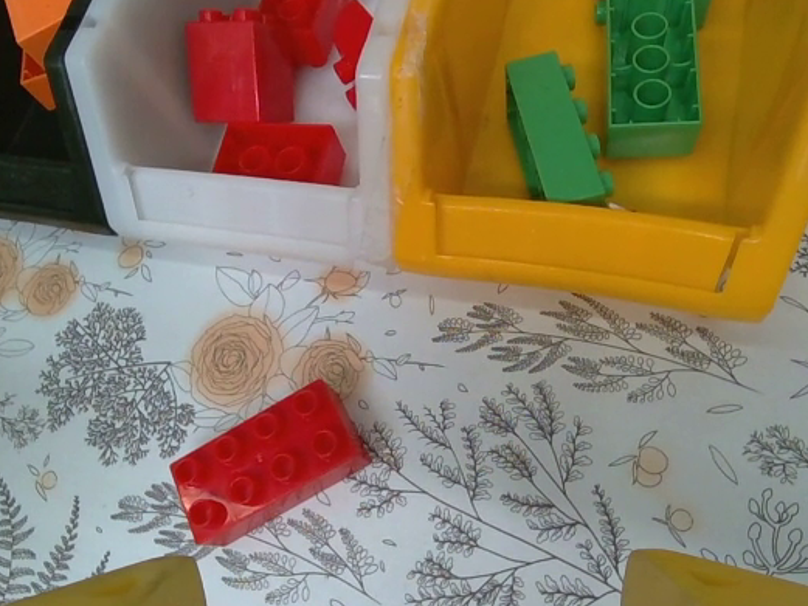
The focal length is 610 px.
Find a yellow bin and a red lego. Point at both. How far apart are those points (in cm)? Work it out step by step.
Yellow bin: at (703, 242), depth ≈ 17.6 cm
Red lego: at (300, 445), depth ≈ 20.7 cm
Gap in the image plane ≈ 13.9 cm
Depth gap = 20.7 - 17.6 = 3.1 cm
Distance = √(gap in the image plane² + depth gap²) = √(13.9² + 3.1²) = 14.2 cm
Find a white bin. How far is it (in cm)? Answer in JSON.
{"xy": [151, 151], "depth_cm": 24.0}
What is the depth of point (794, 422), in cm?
19.5
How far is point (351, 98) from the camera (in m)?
0.262
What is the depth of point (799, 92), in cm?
16.0
